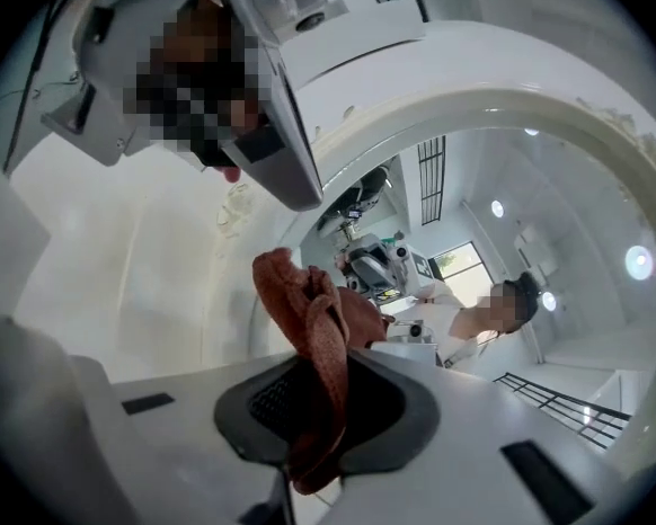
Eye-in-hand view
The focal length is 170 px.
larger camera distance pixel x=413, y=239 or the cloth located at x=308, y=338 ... pixel x=413, y=239
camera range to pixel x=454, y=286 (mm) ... 5082
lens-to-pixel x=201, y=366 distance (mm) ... 190
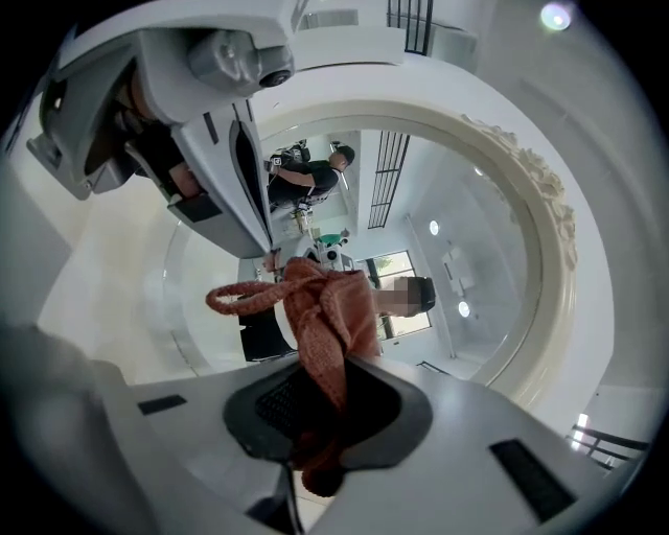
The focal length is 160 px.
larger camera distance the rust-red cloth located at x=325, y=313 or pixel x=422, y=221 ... pixel x=422, y=221
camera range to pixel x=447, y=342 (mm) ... 4927
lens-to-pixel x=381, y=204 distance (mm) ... 5190
